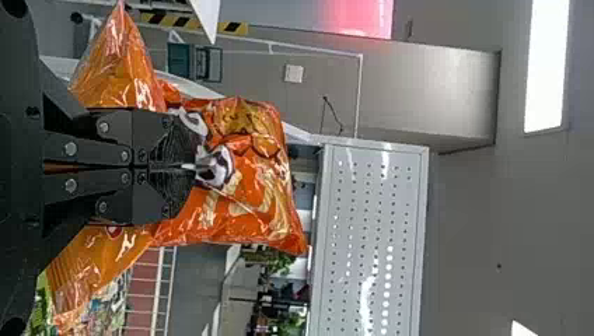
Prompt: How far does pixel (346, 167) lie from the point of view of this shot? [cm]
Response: 55

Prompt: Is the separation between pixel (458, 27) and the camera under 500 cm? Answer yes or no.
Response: yes

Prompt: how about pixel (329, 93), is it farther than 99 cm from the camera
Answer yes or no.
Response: yes

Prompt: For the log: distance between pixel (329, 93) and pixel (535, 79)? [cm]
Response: 131

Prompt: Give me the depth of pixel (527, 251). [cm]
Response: 180

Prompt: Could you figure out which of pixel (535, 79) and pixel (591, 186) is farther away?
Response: pixel (535, 79)

